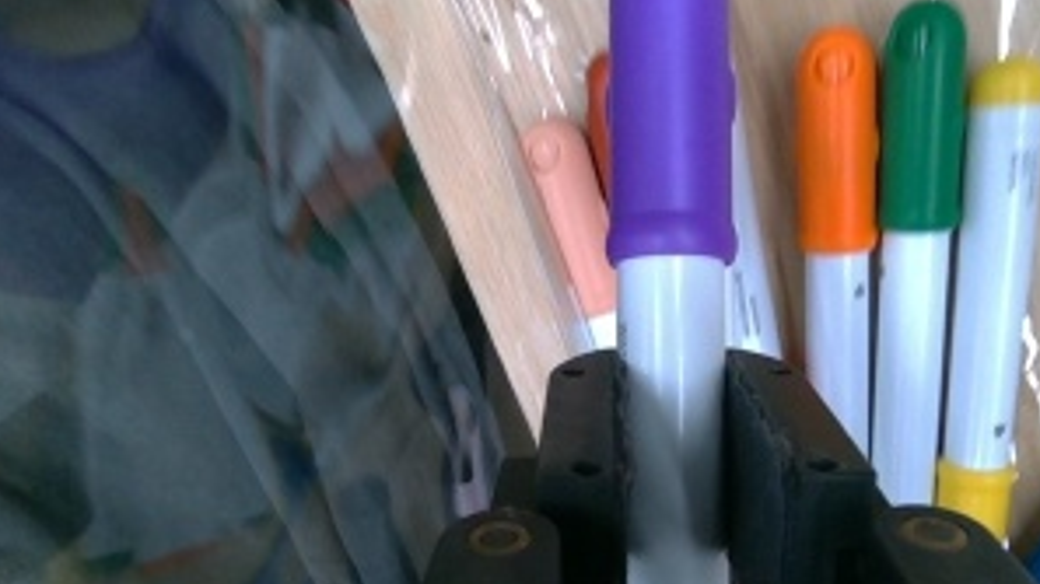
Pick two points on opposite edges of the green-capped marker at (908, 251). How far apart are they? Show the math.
Real span ≈ 1.3 cm
Edge pixels: (882, 250), (948, 253)
Apparent span = √((948 - 882)² + (253 - 250)²) = 66 px
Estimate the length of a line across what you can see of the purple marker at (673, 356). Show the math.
Real span ≈ 1.4 cm
Edge pixels: (625, 356), (723, 356)
Apparent span = 723 - 625 = 98 px
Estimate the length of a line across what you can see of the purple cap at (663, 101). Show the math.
Real span ≈ 1.8 cm
Edge pixels: (611, 101), (733, 101)
Apparent span = 733 - 611 = 122 px
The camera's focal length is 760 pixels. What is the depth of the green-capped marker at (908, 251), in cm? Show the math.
Depth = focal length · real span / apparent span = 760 · 1.3 / 66 = 15.0 cm
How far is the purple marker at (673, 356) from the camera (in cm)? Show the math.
Depth = focal length · real span / apparent span = 760 · 1.4 / 98 = 10.9 cm
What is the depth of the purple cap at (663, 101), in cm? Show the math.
Depth = focal length · real span / apparent span = 760 · 1.8 / 122 = 11.2 cm
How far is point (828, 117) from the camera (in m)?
0.160
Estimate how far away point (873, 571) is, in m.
0.070
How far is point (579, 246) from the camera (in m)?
0.178
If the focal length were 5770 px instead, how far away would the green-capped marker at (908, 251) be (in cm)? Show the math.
Depth = focal length · real span / apparent span = 5770 · 1.3 / 66 = 113.7 cm
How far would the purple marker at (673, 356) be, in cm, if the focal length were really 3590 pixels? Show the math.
Depth = focal length · real span / apparent span = 3590 · 1.4 / 98 = 51.3 cm
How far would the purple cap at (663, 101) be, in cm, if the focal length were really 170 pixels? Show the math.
Depth = focal length · real span / apparent span = 170 · 1.8 / 122 = 2.5 cm
